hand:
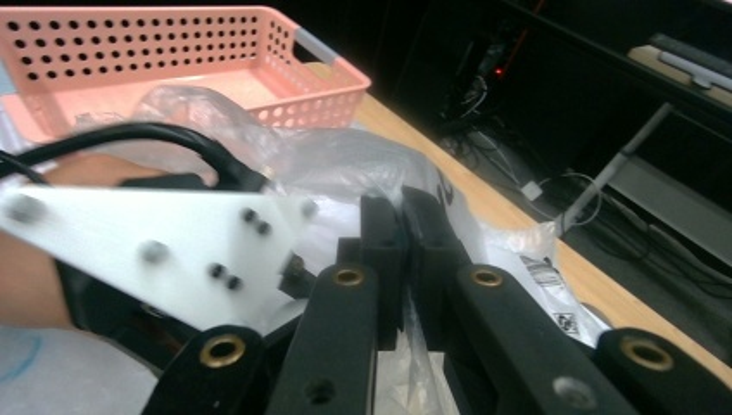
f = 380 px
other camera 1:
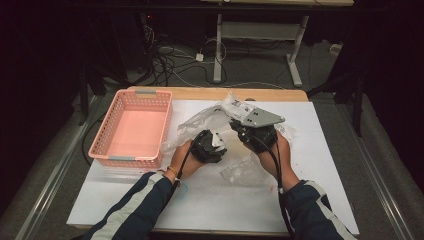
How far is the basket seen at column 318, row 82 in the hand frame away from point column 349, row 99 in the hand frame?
8 cm
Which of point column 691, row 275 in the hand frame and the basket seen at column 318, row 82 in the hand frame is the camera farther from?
Point column 691, row 275 in the hand frame
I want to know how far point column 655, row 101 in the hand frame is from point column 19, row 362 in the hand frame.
165 cm
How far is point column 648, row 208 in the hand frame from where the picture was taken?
139 cm
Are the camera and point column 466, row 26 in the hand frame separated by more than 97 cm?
Yes
